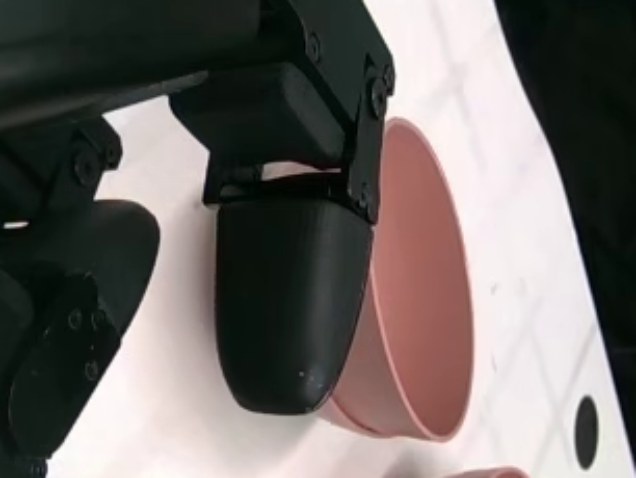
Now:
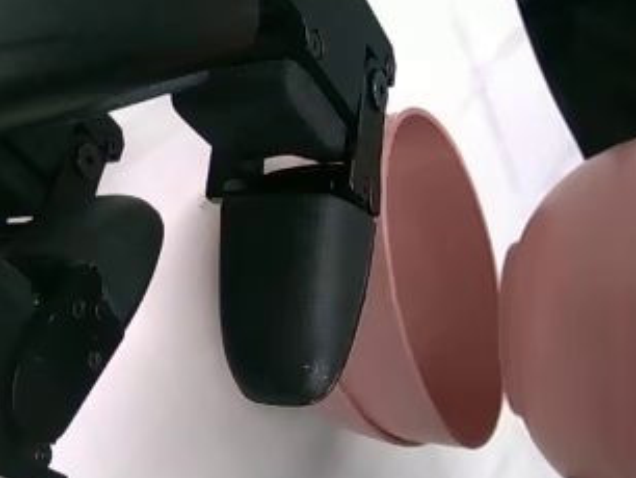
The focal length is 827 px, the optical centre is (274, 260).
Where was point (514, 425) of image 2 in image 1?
[478, 414]
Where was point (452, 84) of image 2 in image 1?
[430, 80]
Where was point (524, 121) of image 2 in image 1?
[497, 116]
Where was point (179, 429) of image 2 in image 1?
[167, 417]
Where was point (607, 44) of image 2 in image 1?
[578, 35]
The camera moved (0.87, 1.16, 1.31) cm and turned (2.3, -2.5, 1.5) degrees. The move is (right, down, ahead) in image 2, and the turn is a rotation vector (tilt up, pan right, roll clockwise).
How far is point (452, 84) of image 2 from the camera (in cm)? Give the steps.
Same point in image 1: (430, 80)
Lens distortion: small
Without the rotation = (430, 80) rotated by (-2.3, 2.5, -1.5) degrees = (462, 109)
Parallax in y = 109 - 84 = 25 px
Pixels from centre = 109 - 260 = -151 px
Depth = (focal length * move down - pixels from centre * move ahead) / parallax = (827 * 1.16 - (-151) * 1.31) / 25 = (959.32 - (-197.81)) / 25 = 1157.13 / 25 = 46.3 cm
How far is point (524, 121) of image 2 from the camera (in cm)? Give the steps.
Same point in image 1: (497, 116)
Lens distortion: small
Without the rotation = (497, 116) rotated by (-2.3, 2.5, -1.5) degrees = (531, 142)
Parallax in y = 142 - 121 = 21 px
Pixels from centre = 142 - 260 = -118 px
Depth = (focal length * move down - pixels from centre * move ahead) / parallax = (827 * 1.16 - (-118) * 1.31) / 21 = (959.32 - (-154.58)) / 21 = 1113.9 / 21 = 53.0 cm
